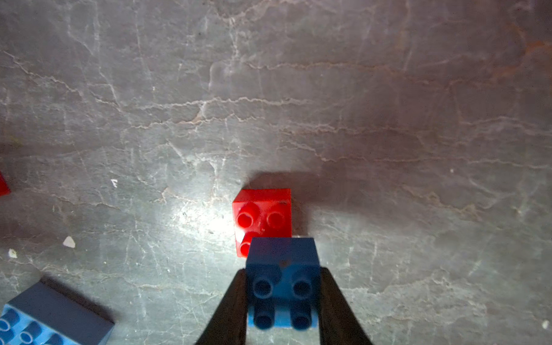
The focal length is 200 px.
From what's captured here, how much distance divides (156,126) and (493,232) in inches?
8.37

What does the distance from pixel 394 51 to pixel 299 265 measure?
11.0 cm

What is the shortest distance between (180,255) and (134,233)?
0.034 metres

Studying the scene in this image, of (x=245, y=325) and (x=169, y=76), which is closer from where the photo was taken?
(x=245, y=325)

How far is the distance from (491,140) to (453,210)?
4.1 centimetres

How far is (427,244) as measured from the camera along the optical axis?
0.129 m

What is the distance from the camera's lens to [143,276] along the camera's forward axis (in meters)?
0.150

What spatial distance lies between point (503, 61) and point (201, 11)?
0.522 ft

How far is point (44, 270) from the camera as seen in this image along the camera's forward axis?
0.156 metres

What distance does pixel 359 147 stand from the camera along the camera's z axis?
118mm

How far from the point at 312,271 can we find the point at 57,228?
17.9 cm

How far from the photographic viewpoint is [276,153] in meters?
0.122

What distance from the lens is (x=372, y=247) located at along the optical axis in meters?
0.132

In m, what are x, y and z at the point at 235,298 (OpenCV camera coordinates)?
(-0.015, 0.042, 0.076)

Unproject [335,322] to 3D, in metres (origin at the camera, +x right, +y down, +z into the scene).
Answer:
(0.020, 0.047, 0.070)

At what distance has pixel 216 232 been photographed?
138 millimetres

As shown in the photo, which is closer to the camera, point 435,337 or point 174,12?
point 174,12

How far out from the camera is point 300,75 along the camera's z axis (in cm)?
11.1

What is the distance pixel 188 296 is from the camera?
0.151 m

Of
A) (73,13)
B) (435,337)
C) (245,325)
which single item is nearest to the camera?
(245,325)

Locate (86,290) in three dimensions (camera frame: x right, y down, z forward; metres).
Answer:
(-0.141, 0.082, 0.157)

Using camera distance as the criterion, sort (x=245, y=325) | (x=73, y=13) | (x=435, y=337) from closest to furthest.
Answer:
(x=245, y=325) < (x=73, y=13) < (x=435, y=337)

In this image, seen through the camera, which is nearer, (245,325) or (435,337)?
(245,325)
